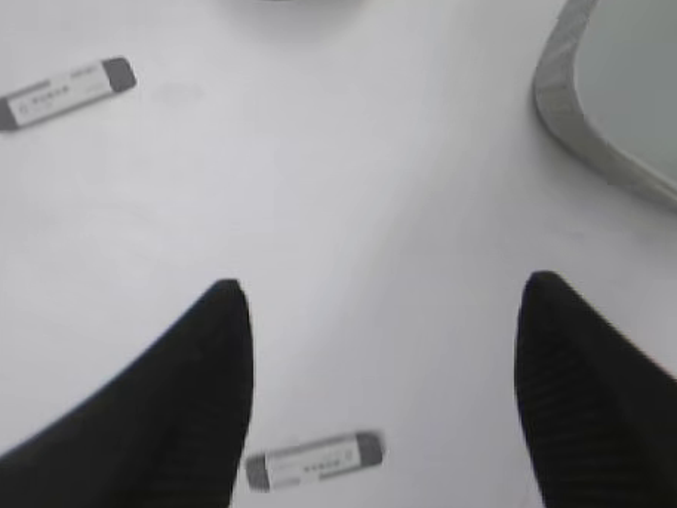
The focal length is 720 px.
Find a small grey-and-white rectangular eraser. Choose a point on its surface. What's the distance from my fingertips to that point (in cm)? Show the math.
Where the fingertips would meet: pixel (390, 333), depth: about 12.1 cm
Small grey-and-white rectangular eraser: pixel (95, 82), depth: about 33.7 cm
Ahead = object depth - fingertip depth = 33.7 - 12.1 = 21.6 cm
Right of the fingertips: about -13.8 cm
Down from the fingertips: about -7.1 cm
Total distance = sqrt(ahead^2 + right^2 + down^2) = sqrt(21.6^2 + (-13.8)^2 + (-7.1)^2) = 26.6 cm
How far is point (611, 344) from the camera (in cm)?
9.4
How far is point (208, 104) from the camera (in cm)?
35.3
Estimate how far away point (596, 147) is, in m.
0.322
